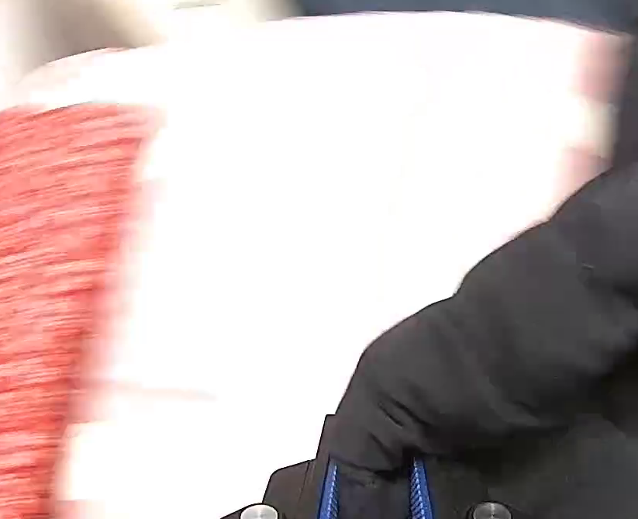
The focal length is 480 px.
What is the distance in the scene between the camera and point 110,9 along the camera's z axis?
2.772 ft

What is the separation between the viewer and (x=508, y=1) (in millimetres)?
867

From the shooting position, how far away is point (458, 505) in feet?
0.235

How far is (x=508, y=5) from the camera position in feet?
2.880

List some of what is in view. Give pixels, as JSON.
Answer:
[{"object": "red speckled cloth", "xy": [12, 325]}, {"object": "sleeve", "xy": [570, 308]}]

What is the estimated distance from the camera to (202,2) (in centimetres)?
94.5

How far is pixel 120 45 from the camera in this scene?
0.950 m

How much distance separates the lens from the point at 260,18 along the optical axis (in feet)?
3.544

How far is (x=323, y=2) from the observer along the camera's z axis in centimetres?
128.4
